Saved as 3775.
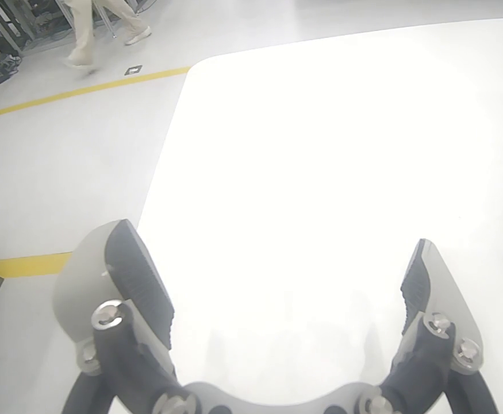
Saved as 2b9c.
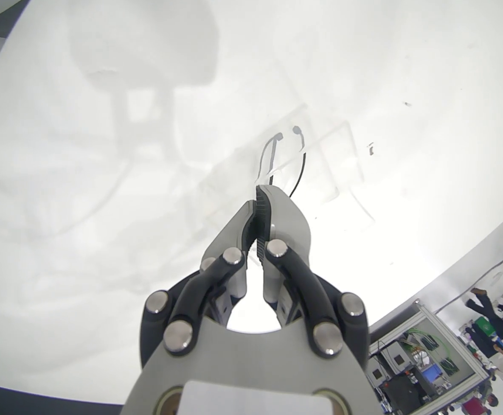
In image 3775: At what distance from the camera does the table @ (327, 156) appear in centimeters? The depth is 30.7 cm.
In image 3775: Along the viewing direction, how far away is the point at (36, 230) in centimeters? Approximately 153.9 cm.
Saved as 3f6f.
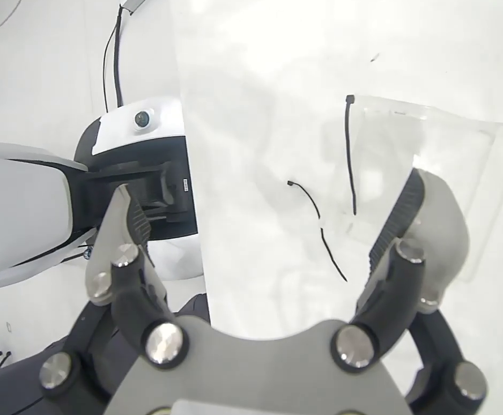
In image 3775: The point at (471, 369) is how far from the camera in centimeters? The camera is 6.6 cm from the point at (471, 369).
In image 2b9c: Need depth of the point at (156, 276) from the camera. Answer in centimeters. Depth: 18.4 cm.
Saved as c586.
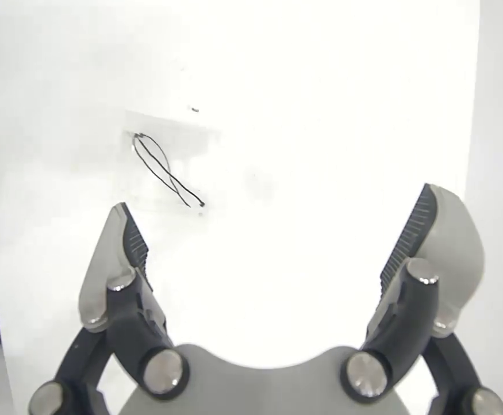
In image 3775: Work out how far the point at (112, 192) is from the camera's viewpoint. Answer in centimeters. 156.3 cm.
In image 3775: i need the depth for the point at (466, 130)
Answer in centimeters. I'd say 28.6 cm.
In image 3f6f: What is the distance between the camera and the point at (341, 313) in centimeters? 22.7 cm or so.
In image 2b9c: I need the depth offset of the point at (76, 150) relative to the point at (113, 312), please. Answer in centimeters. That's about -8.2 cm.
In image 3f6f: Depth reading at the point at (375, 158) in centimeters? About 18.9 cm from the camera.
